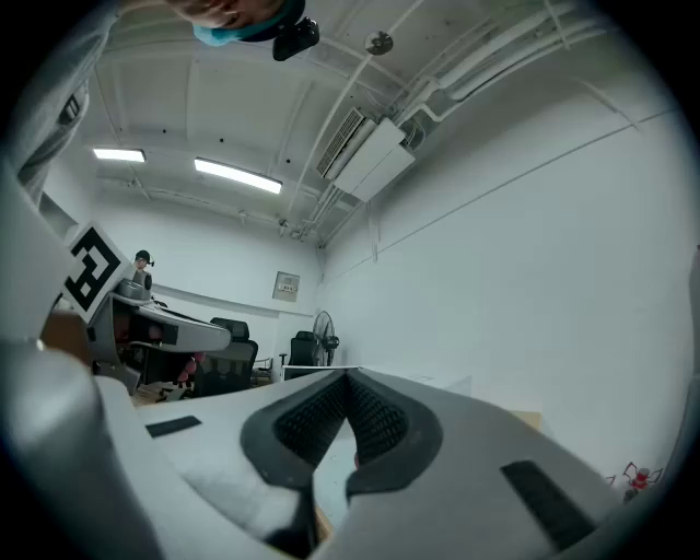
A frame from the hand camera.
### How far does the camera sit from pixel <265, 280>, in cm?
I'd say 285.1 cm.

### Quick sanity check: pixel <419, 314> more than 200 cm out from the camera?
Nope

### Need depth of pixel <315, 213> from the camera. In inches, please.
Approximately 104.3 in.

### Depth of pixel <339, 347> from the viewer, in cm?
216.8 cm, roughly.

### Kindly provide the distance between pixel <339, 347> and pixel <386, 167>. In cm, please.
It comes to 227.9 cm.

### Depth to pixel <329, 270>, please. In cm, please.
Somewhere near 308.0 cm.

